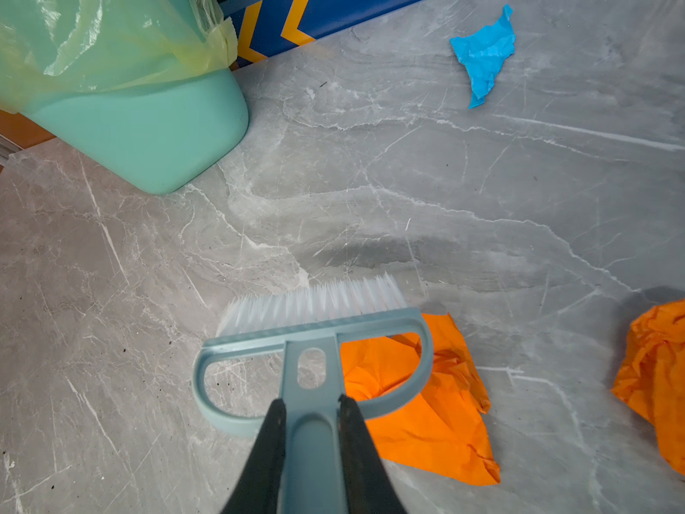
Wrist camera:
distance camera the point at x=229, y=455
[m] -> 0.231
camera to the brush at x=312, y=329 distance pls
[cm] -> 11.8
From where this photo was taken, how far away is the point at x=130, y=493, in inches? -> 9.4
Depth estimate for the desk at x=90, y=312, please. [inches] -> 12.9
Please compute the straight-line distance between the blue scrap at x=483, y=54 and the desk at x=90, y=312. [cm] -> 52.4
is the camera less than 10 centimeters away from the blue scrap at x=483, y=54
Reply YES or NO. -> NO.
